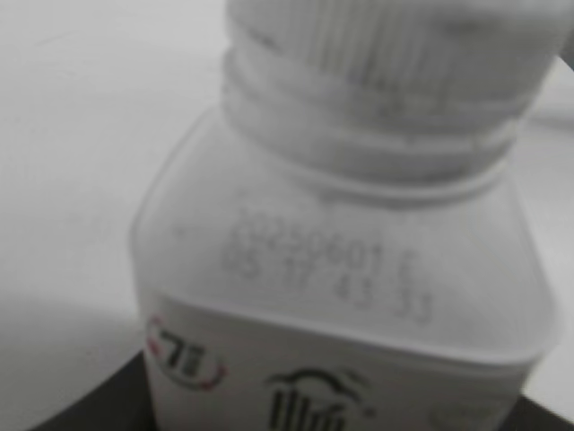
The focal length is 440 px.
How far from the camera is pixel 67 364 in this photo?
141 millimetres

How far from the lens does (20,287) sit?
0.515 feet

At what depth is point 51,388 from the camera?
0.441 feet

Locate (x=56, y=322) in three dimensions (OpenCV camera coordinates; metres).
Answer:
(-0.079, 0.041, 0.151)

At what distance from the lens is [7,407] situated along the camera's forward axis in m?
0.129

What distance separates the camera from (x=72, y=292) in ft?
0.524

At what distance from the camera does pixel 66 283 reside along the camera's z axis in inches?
6.38

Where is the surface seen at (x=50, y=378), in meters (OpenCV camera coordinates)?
(-0.074, 0.054, 0.137)

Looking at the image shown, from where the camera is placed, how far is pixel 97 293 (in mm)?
161

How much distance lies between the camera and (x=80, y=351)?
14.5 cm

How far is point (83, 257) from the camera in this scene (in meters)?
0.171
